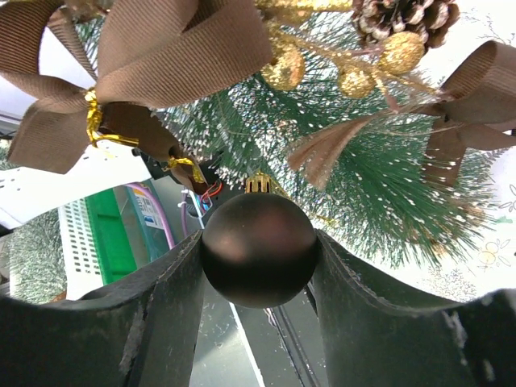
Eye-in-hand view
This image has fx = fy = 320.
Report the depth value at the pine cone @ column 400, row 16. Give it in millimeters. Somewhere near 109 mm.
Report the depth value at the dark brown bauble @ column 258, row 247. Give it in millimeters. Somewhere near 117 mm.
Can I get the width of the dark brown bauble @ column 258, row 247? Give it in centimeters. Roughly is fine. Looks like 5 cm.
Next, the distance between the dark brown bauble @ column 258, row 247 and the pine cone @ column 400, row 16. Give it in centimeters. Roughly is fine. It comes to 10 cm.
